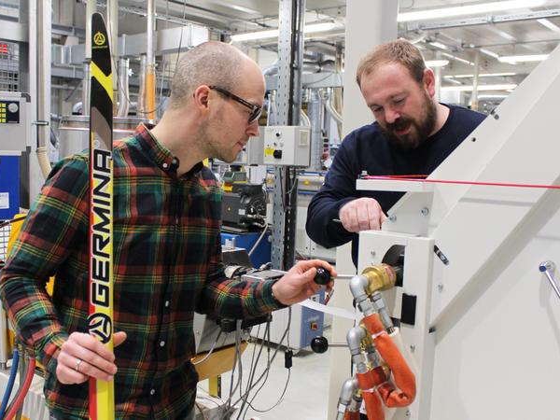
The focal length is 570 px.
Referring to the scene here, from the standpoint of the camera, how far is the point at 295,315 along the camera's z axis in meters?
3.89

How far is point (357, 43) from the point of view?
2429 millimetres

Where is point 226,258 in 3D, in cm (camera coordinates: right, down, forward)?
(-23, 20, 239)

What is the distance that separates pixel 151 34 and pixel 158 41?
9cm

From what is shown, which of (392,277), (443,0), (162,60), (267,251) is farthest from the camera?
(443,0)

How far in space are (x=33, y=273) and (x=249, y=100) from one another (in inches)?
24.6

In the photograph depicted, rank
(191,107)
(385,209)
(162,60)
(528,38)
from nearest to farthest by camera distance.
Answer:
(191,107) → (385,209) → (162,60) → (528,38)

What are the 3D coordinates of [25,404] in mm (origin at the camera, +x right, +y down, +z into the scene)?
(-966, 740, 2108)

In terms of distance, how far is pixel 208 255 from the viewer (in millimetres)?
1490

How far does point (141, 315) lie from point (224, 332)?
0.98 meters

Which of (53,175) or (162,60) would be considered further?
(162,60)

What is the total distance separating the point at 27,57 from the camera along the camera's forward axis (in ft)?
10.5

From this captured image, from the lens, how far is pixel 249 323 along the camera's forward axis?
7.34 ft

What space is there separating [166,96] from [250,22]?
2.93 m

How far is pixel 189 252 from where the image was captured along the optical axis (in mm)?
1402

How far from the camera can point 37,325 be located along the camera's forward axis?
1109 mm

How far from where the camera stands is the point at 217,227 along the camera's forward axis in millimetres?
1497

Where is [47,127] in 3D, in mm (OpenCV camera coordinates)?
(-1364, -484, 3257)

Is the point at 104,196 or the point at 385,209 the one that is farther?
the point at 385,209

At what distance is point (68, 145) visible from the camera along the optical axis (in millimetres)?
3316

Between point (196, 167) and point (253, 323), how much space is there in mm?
1036

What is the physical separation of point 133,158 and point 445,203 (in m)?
0.70

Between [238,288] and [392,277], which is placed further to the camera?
[238,288]
